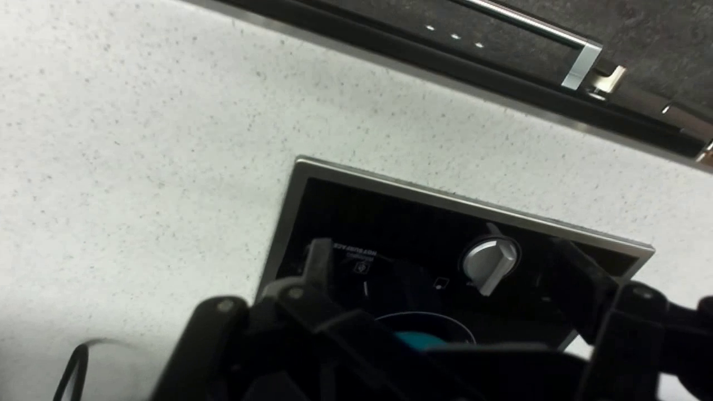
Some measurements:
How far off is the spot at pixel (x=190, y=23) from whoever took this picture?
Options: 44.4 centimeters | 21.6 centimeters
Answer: 21.6 centimeters
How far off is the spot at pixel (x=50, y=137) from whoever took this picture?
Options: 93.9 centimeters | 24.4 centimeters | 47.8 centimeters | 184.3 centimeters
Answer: 24.4 centimeters
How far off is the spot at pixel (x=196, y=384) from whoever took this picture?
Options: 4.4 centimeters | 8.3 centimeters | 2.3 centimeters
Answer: 8.3 centimeters
